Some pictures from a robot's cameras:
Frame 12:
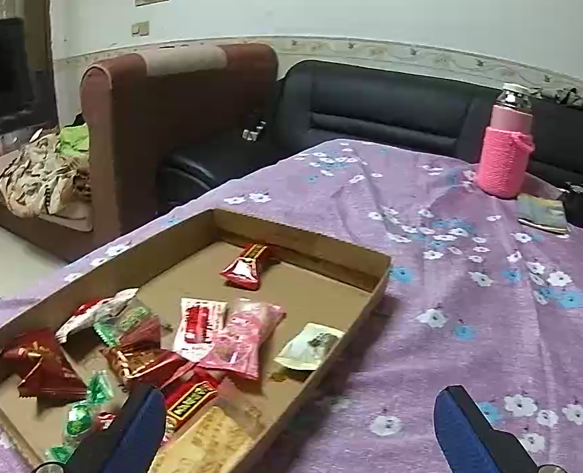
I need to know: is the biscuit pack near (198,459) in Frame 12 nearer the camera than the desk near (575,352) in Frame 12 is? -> yes
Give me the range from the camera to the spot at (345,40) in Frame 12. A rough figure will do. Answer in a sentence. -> The spot at (345,40) in Frame 12 has a depth from the camera of 179 centimeters.
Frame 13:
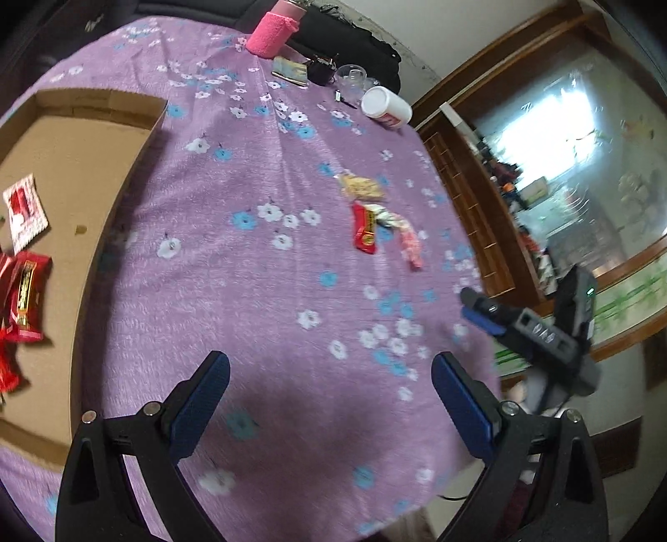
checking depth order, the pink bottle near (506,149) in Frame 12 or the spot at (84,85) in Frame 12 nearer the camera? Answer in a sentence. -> Looking at the pink bottle near (506,149) in Frame 12 and the spot at (84,85) in Frame 12, the camera sits closer to the pink bottle near (506,149) in Frame 12.
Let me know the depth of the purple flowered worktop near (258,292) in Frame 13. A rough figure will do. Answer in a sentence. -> The depth of the purple flowered worktop near (258,292) in Frame 13 is 21 centimeters.
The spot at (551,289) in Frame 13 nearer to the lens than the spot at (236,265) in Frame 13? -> no
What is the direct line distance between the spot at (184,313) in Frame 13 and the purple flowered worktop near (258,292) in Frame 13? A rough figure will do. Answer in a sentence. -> Measured in 3D, the distance from the spot at (184,313) in Frame 13 to the purple flowered worktop near (258,292) in Frame 13 is 6 centimeters.
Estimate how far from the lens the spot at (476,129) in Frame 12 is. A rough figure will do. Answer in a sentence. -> As far as I can tell, the spot at (476,129) in Frame 12 is 140 centimeters from the camera.
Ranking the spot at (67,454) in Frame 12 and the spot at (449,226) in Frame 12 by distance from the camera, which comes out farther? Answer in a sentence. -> Between the spot at (449,226) in Frame 12 and the spot at (67,454) in Frame 12, the one that lies farther from the camera is the spot at (449,226) in Frame 12.
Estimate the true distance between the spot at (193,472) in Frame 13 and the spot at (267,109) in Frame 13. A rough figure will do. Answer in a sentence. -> The direct distance between the spot at (193,472) in Frame 13 and the spot at (267,109) in Frame 13 works out to 42 centimeters.
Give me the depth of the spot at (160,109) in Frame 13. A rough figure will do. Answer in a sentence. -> The distance from the camera to the spot at (160,109) in Frame 13 comes out to 17 centimeters.
